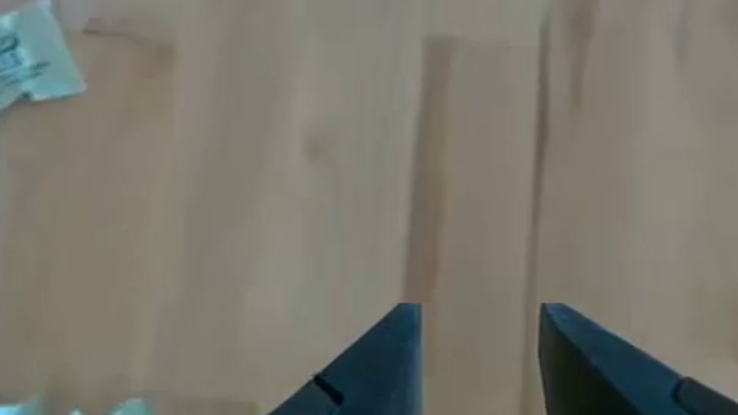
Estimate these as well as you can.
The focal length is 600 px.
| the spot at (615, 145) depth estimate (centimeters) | 21.2 |
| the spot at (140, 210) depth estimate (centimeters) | 21.2 |
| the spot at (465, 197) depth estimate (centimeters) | 21.0 |
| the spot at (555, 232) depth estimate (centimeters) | 20.7 |
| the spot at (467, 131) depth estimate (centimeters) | 21.5 |
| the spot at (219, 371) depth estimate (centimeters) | 20.2 |
